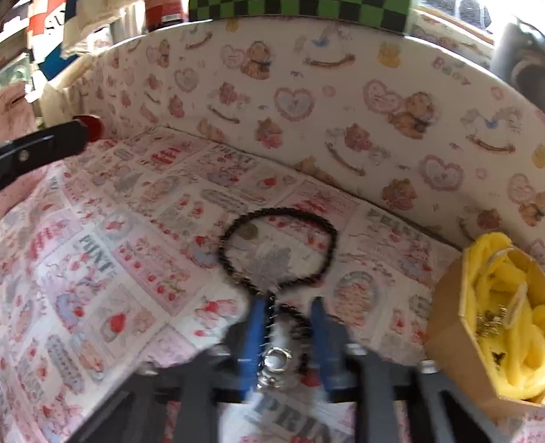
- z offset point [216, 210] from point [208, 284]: 4.3 cm
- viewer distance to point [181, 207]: 17.9 cm
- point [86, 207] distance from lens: 18.1 cm
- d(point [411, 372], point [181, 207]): 17.9 cm
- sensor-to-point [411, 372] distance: 5.9 cm
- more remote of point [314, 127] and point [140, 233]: Point [314, 127]
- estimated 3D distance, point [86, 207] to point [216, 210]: 13.8 cm
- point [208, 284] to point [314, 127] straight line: 14.8 cm
